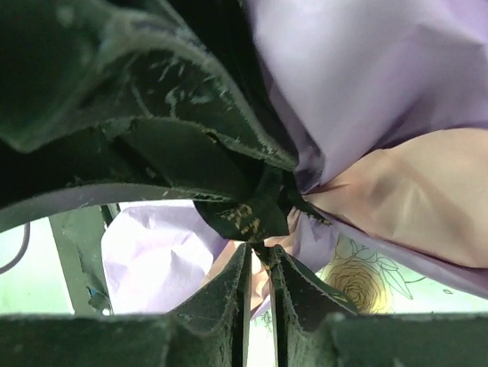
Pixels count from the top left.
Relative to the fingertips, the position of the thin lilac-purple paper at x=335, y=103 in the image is higher.
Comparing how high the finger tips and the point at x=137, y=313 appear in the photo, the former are higher.
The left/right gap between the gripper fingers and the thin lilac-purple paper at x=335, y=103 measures 2.0 centimetres right.
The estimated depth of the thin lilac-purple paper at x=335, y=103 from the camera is 8.7 centimetres.
